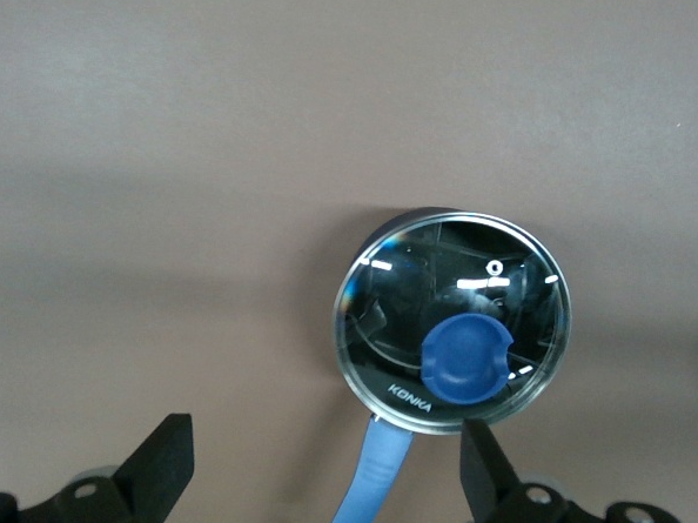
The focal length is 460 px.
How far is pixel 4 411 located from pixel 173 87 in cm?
35.1

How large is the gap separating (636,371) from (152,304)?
461 mm

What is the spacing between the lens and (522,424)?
1.447ft

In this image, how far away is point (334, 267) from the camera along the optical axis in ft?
1.331

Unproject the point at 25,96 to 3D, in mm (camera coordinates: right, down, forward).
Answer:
(-262, -133, 373)

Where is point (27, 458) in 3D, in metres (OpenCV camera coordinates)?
(-0.320, 0.197, 0.451)

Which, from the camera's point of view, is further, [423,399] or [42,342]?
[42,342]

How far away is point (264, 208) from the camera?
39.4 cm

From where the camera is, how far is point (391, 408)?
0.348 metres

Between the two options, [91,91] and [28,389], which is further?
[28,389]

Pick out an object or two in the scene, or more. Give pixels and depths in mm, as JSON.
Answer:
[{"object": "knob", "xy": [464, 359], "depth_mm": 283}, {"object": "handle", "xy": [370, 484], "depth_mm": 352}, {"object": "pot", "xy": [452, 320], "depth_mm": 276}]

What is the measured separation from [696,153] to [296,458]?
45.9 centimetres

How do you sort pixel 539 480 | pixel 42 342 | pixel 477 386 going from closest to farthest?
1. pixel 477 386
2. pixel 42 342
3. pixel 539 480

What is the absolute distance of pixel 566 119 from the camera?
0.377 meters

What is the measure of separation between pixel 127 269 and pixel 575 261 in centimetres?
40.0

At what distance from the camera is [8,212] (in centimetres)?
39.5

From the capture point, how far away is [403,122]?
1.238 ft

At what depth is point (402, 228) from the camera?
312 mm
